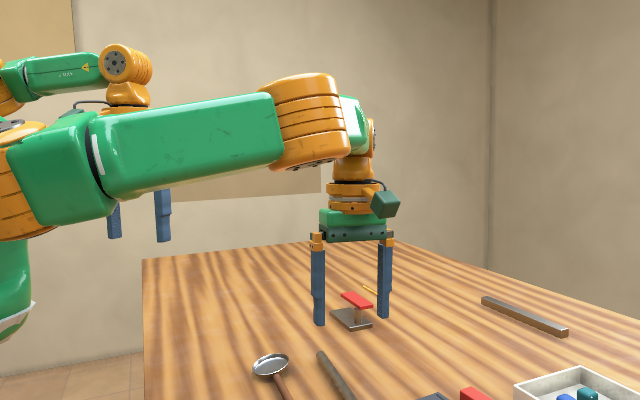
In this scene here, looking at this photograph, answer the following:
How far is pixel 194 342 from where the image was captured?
0.810 metres

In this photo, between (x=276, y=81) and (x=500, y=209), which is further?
(x=500, y=209)

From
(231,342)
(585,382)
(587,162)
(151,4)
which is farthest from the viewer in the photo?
(587,162)

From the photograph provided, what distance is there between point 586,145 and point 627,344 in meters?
2.231

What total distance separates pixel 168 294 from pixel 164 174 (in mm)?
860

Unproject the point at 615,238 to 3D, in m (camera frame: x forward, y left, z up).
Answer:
(2.503, -1.688, -0.220)

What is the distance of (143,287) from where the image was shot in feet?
3.789

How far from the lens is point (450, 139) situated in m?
3.209

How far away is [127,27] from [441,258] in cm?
203.7

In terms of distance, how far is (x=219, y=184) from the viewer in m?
2.605

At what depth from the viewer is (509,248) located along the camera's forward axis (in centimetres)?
323.9

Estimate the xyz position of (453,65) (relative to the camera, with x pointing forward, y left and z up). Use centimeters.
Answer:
(315.8, -96.2, 96.9)

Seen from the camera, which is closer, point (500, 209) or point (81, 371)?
point (81, 371)

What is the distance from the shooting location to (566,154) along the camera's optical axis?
2754 mm

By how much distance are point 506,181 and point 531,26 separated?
1.066 meters

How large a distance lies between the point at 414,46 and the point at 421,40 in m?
0.072

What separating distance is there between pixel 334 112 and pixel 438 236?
3.050 m

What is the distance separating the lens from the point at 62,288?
234.1cm

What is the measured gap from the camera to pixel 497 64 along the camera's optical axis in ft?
10.583

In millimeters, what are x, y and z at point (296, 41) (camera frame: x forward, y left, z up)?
(2701, 145, 977)

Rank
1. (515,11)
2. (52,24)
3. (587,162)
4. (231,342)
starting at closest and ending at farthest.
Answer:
(231,342) < (52,24) < (587,162) < (515,11)

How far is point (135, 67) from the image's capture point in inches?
22.63

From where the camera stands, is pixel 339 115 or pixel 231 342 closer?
pixel 339 115
